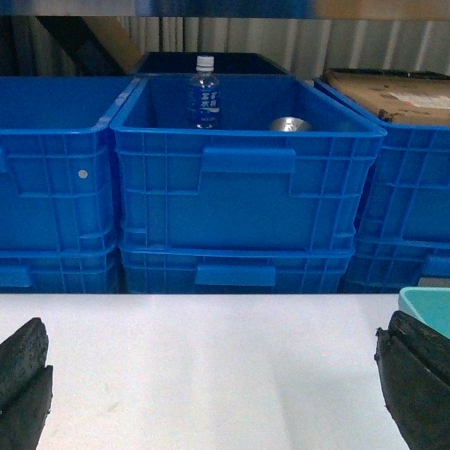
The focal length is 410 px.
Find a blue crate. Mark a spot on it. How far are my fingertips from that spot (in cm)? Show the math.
Where the fingertips would meet: pixel (215, 332), depth ~ 10.0 cm
Blue crate: pixel (243, 186), depth ~ 48.5 cm
Ahead = object depth - fingertip depth = 48.5 - 10.0 = 38.5 cm
Right of the fingertips ~ 6.6 cm
Down from the fingertips ~ -8.8 cm
Total distance = sqrt(ahead**2 + right**2 + down**2) = sqrt(38.5**2 + 6.6**2 + (-8.8)**2) = 40.0 cm
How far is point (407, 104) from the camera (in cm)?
63.2
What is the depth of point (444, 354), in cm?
8.3
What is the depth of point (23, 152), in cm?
44.3
